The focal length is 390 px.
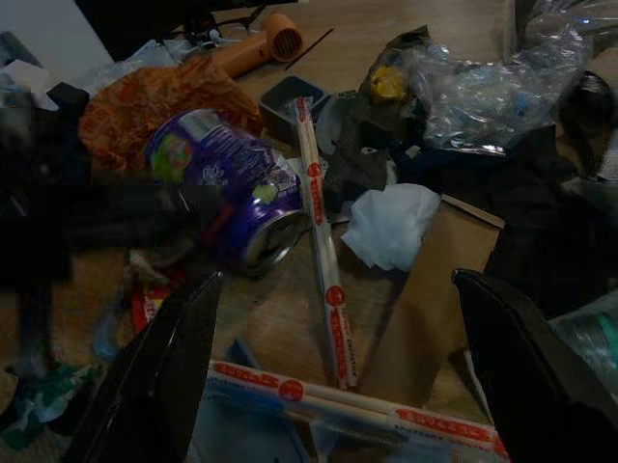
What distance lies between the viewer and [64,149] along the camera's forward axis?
1.104ft

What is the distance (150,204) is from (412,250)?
0.413 ft

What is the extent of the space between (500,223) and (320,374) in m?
0.109

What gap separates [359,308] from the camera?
20.6 centimetres

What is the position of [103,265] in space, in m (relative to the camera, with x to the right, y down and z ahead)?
(-0.149, 0.029, 0.278)

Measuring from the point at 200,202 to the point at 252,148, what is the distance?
44 millimetres

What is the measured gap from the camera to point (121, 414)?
0.060 m

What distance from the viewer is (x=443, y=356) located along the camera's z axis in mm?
162

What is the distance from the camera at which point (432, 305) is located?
16.8 centimetres

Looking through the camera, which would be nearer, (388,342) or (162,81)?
(388,342)

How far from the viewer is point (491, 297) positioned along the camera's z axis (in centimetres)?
8.6

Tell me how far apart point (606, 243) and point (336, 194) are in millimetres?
121

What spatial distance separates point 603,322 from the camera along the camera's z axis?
0.146m

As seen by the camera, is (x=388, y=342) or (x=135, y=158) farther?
(x=135, y=158)

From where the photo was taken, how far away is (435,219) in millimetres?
179

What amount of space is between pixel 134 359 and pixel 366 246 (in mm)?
134

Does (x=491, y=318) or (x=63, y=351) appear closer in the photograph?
(x=491, y=318)

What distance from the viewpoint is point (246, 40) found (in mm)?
417

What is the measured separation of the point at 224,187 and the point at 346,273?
0.272ft

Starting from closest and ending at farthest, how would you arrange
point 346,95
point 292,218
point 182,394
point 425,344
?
1. point 182,394
2. point 425,344
3. point 292,218
4. point 346,95

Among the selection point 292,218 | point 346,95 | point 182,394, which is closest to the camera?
point 182,394

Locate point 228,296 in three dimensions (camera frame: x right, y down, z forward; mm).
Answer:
(-49, 43, 234)

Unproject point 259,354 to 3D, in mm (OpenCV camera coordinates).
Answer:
(-27, 68, 204)
